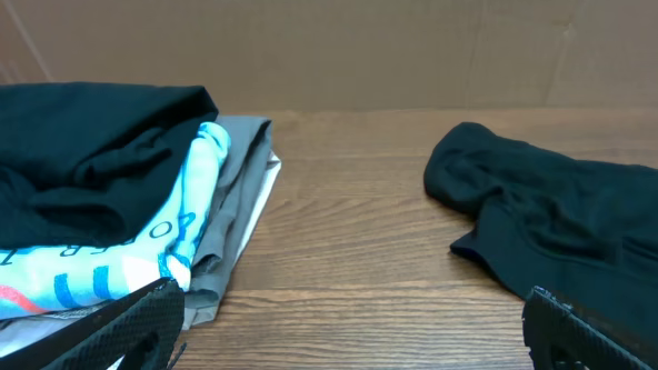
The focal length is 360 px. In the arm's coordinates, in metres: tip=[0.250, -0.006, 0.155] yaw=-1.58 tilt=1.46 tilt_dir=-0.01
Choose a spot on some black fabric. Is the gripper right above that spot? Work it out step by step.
Black fabric: at (97, 137)
Where the gripper would land: below the picture
Gap right in the picture ≈ -0.196 m
Gap up in the picture ≈ 0.178 m
Picture right, in the arm's axes = (cos(yaw), sin(yaw)) = (cos(-1.58), sin(-1.58)) = (-0.009, -1.000)
Picture up, in the arm's axes = (-sin(yaw), cos(yaw)) = (1.000, -0.009)
Move = gap right · picture right + gap up · picture up = -0.196 · (-0.009, -1.000) + 0.178 · (1.000, -0.009) = (0.180, 0.194) m
Goal = tip + move = (0.250, -0.006) + (0.180, 0.194) = (0.430, 0.188) m
Distance to move = √(0.180² + 0.194²) = 0.265 m
Lined up (within 0.02 m)? 0.265 ≥ 0.02, so no
